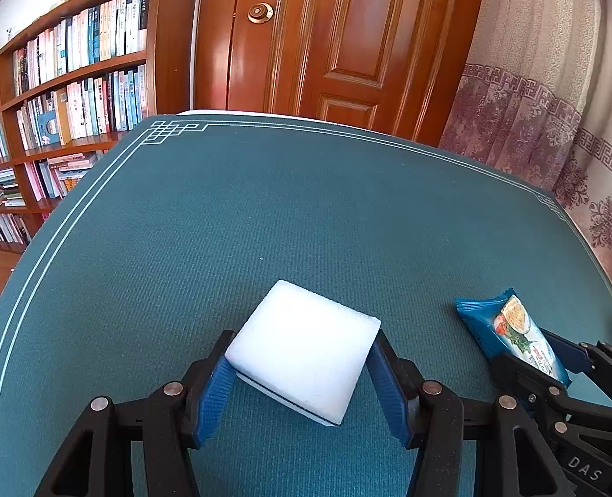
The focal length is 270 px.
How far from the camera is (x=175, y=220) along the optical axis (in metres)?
0.179

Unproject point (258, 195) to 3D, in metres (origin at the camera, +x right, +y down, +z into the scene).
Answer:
(-0.038, -0.043, 0.211)

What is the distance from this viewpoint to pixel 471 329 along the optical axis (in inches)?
5.73

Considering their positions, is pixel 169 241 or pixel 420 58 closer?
pixel 169 241

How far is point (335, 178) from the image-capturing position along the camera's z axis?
247mm

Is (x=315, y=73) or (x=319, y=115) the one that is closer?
(x=315, y=73)

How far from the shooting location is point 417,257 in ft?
0.619

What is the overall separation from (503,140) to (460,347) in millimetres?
550

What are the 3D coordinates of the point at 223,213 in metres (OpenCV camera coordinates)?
(-0.060, -0.026, 0.191)

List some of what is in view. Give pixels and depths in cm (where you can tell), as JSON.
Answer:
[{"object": "patterned curtain", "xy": [566, 131]}, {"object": "wooden bookshelf", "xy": [62, 87]}, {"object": "wooden door", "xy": [338, 35], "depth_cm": 61.4}, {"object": "teal table mat", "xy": [259, 219], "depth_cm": 19.2}, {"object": "white sponge block", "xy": [305, 353], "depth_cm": 9.7}, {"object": "packet", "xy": [509, 329], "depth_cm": 12.6}]

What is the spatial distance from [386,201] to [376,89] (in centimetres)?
70.0

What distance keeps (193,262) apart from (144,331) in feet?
0.174

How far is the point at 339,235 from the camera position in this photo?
0.629 feet

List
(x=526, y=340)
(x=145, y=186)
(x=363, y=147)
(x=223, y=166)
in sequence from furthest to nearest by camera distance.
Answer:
(x=363, y=147) → (x=223, y=166) → (x=145, y=186) → (x=526, y=340)

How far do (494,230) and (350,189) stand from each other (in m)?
0.167

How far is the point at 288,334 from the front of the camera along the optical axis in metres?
0.102

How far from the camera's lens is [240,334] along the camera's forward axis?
10.1cm

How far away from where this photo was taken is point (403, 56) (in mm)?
647
